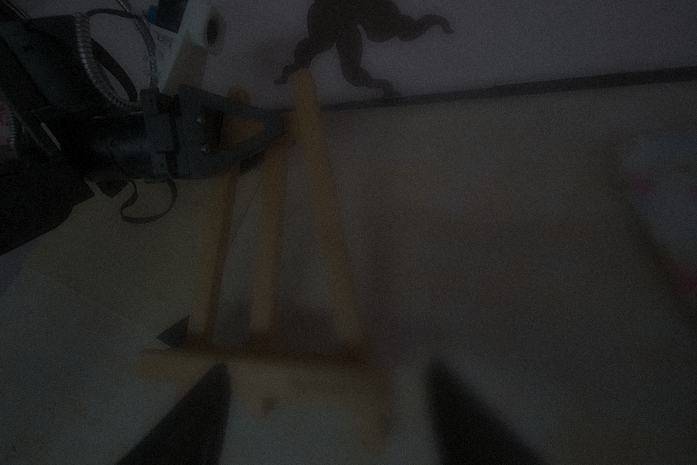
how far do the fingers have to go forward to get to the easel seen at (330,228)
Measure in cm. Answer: Approximately 10.4 cm.
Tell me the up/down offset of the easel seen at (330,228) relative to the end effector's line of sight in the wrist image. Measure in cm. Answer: Up: 0.4 cm.
